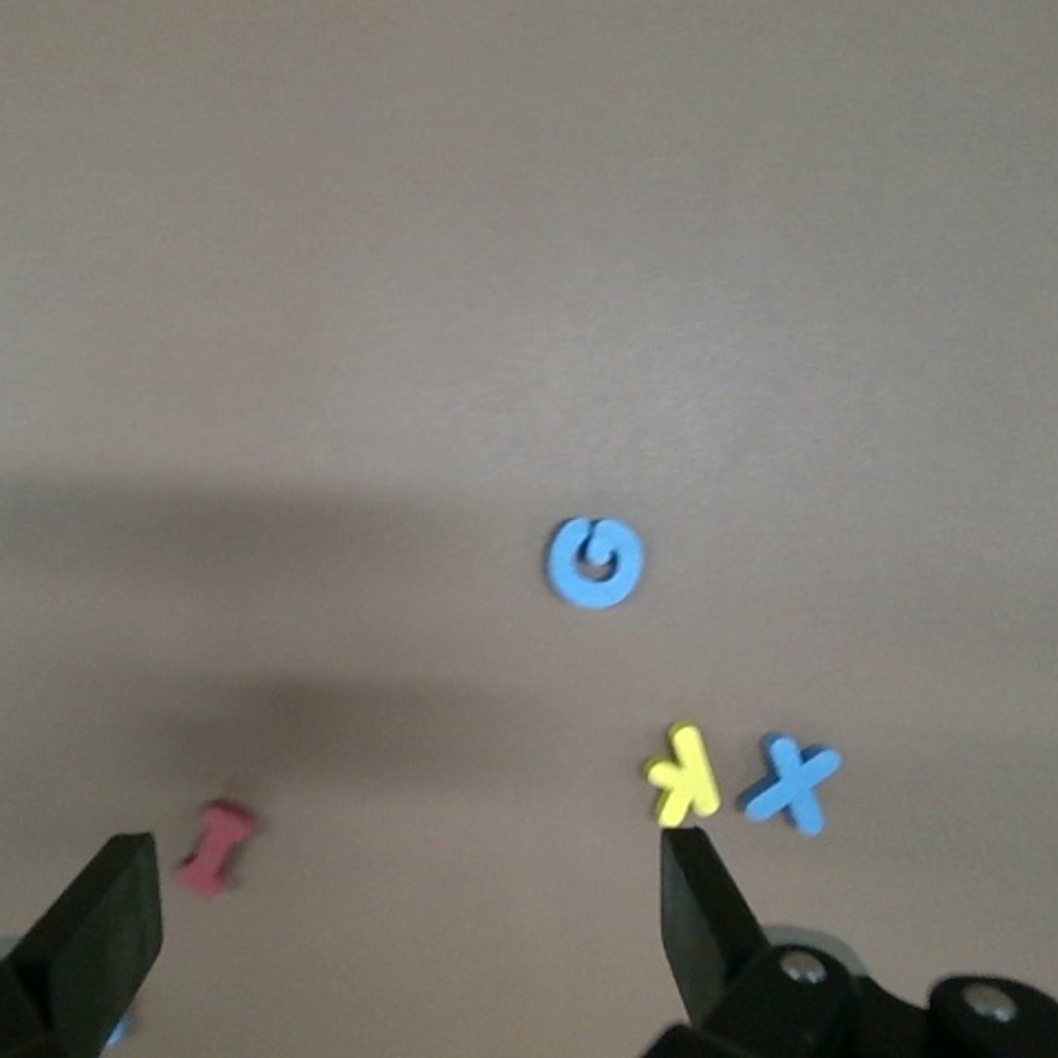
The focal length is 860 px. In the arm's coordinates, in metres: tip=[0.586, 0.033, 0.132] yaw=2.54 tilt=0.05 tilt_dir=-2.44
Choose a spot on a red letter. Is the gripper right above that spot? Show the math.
Red letter: at (219, 845)
Spot straight below the gripper: (428, 674)
Offset right in the picture: about -0.073 m
Offset up in the picture: about -0.058 m
Picture right, in the arm's axes = (cos(yaw), sin(yaw)) = (cos(2.54), sin(2.54)) = (-0.824, 0.566)
Picture up, in the arm's axes = (-sin(yaw), cos(yaw)) = (-0.566, -0.824)
Move = offset right * picture right + offset up * picture up = -0.073 * (-0.824, 0.566) + (-0.058) * (-0.566, -0.824) = (0.093, 0.006) m
New position = tip + move = (0.586, 0.033) + (0.093, 0.006) = (0.679, 0.039) m
Length of the move = sqrt(0.093^2 + 0.006^2) = 0.093 m
Lined up (within 0.02 m)? 0.093 >= 0.02, so no
